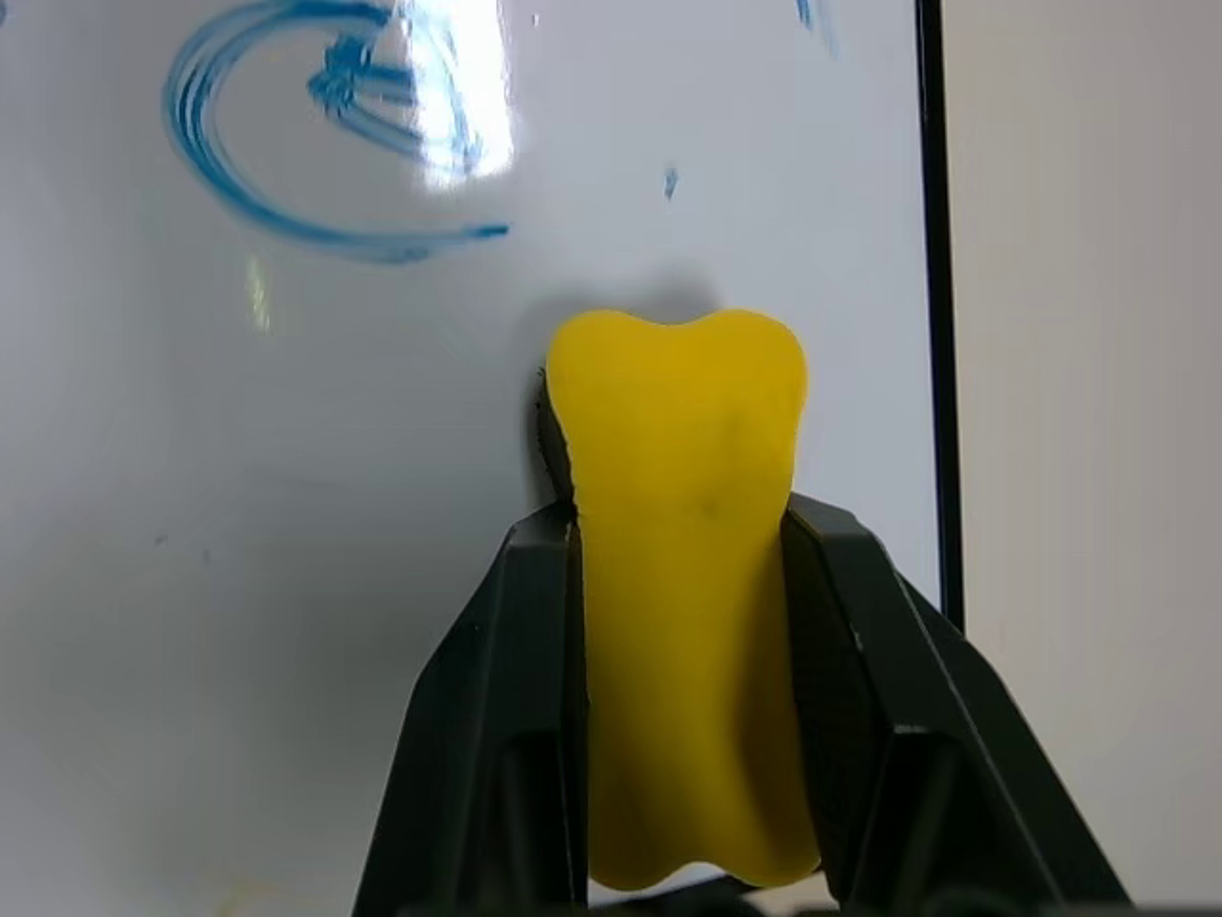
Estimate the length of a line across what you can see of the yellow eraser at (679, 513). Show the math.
Actual size ≈ 5.9 cm
Edges: (675, 325), (688, 862)
Size in the image = sqrt((688 - 675)^2 + (862 - 325)^2) = 537 px
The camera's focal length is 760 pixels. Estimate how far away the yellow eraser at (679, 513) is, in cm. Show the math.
Distance = focal length * actual size / size in the image = 760 * 5.9 / 537 = 8.4 cm
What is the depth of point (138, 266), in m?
0.087
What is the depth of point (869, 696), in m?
0.064
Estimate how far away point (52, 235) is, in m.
0.085
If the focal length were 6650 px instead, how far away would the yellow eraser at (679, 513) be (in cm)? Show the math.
Distance = focal length * actual size / size in the image = 6650 * 5.9 / 537 = 73.1 cm
